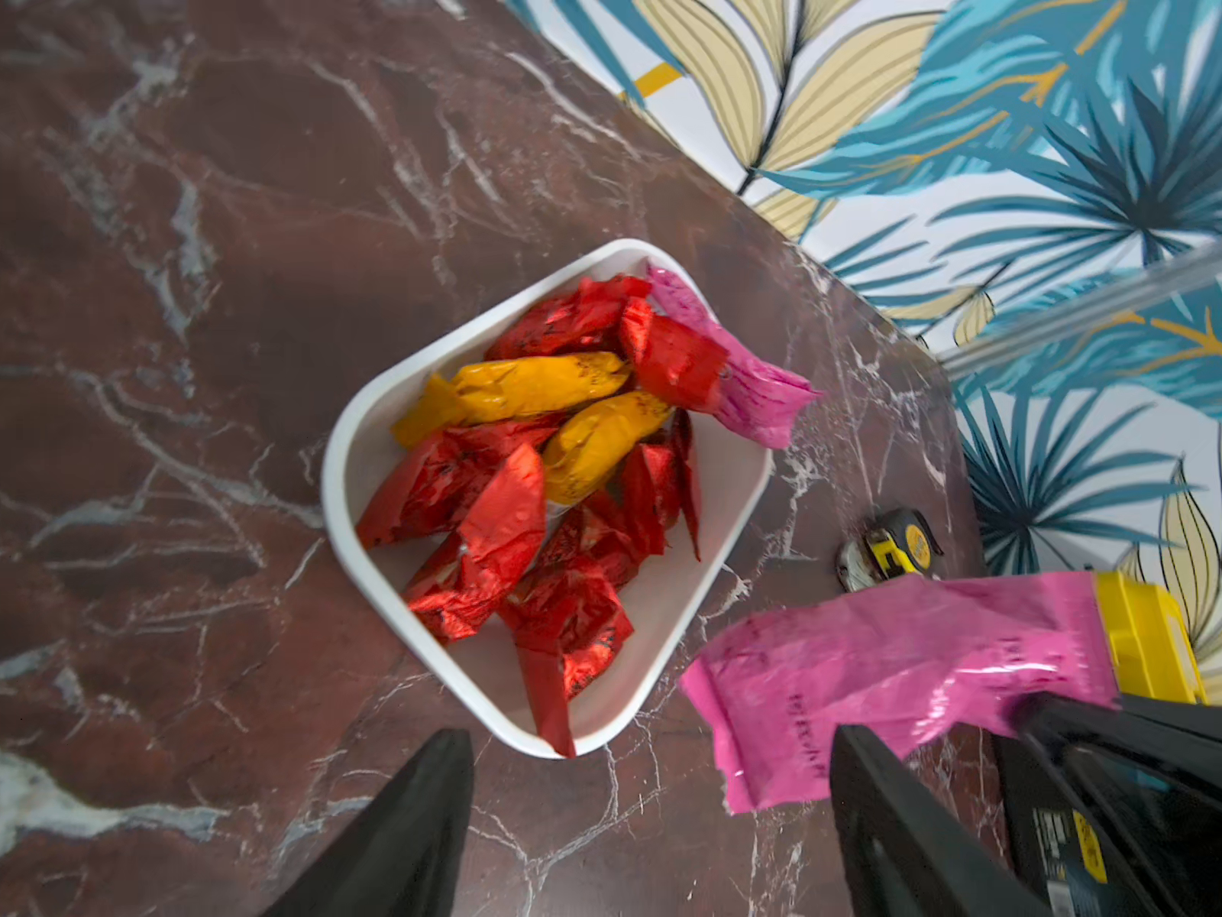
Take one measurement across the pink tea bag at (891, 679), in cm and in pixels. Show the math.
Actual size ≈ 12.1 cm
Edge pixels: (711, 726), (1102, 626)
Size in pixels = √((1102 - 711)² + (726 - 626)²) = 404 px
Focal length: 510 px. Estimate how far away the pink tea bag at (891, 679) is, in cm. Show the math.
Distance from the camera = focal length · actual size / size in pixels = 510 · 12.1 / 404 = 15.3 cm
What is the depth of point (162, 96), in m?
0.220
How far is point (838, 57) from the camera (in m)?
0.443
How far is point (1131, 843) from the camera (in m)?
0.151
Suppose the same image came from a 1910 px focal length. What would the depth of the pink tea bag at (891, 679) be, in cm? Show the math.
Distance from the camera = focal length · actual size / size in pixels = 1910 · 12.1 / 404 = 57.2 cm
